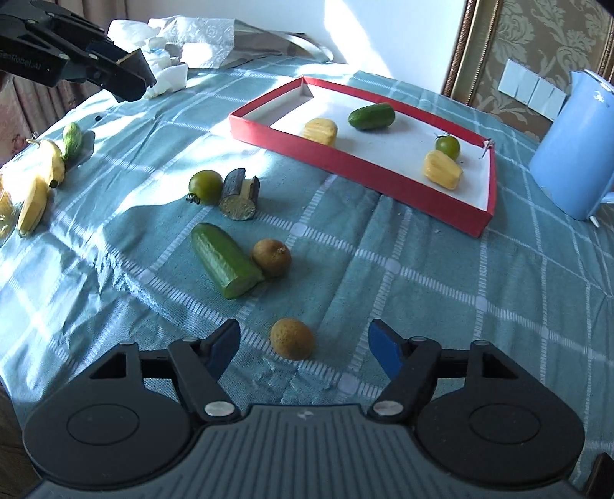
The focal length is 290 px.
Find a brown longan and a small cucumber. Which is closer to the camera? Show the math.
Brown longan: pixel (291, 338), depth ≈ 17.5 cm
Small cucumber: pixel (72, 138), depth ≈ 30.8 cm
Compare the depths: 17.5 < 30.8
Closer: brown longan
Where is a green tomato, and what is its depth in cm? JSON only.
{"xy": [206, 185], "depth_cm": 24.7}
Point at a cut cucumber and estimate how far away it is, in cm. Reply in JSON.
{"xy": [225, 259], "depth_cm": 19.9}
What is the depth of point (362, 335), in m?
0.200
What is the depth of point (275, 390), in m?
0.174
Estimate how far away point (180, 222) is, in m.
0.252
